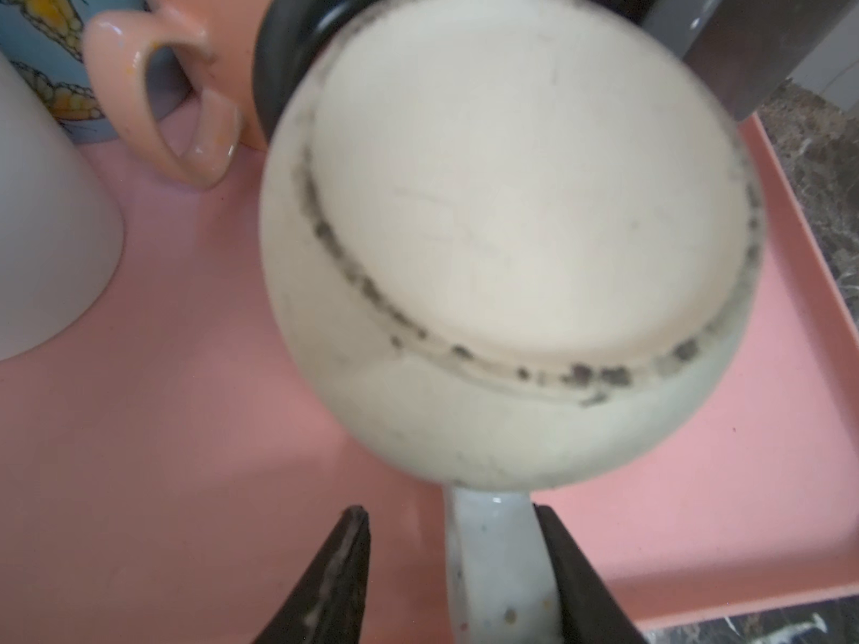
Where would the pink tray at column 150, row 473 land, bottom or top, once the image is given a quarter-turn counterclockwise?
Bottom

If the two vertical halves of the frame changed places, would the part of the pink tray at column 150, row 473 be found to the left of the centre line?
No

